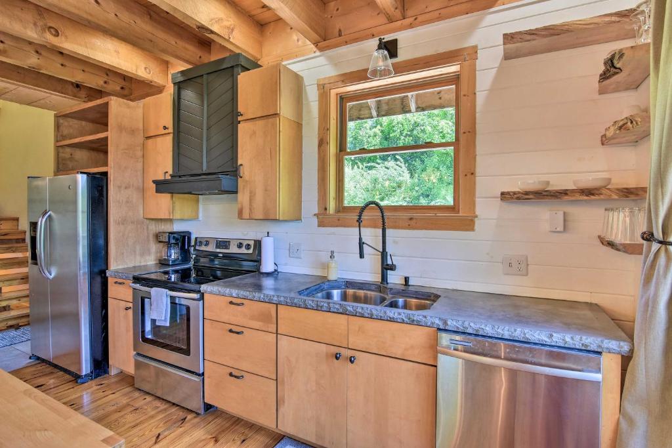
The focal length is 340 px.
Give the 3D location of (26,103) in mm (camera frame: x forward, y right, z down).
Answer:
(4129, -3730, -1448)

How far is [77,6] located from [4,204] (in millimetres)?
4359

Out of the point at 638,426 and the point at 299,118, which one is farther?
the point at 299,118

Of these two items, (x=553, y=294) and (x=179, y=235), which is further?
(x=179, y=235)

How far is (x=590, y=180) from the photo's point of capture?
5.34ft

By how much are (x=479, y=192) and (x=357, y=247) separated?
2.81ft

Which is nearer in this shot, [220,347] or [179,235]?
[220,347]

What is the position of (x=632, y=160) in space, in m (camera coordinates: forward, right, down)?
(1.66, 1.43, -0.31)

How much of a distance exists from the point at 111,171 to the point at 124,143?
27cm

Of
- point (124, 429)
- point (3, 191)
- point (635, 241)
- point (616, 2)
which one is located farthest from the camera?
point (3, 191)

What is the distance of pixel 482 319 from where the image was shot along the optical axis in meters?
1.46

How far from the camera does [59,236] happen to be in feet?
9.21

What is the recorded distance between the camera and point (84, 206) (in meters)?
2.71

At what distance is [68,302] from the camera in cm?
279

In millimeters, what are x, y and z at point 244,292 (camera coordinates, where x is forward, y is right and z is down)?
(2023, -541, 403)

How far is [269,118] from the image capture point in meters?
2.40

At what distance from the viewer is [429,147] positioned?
224 centimetres

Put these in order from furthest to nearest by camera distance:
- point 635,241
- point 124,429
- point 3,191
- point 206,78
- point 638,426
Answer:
point 3,191 → point 206,78 → point 124,429 → point 635,241 → point 638,426

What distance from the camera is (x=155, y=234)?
3.19m

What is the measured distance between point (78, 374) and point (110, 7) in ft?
9.11

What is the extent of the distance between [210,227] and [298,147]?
3.84 feet

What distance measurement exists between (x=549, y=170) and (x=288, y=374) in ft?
5.92

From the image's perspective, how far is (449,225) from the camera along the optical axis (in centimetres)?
208
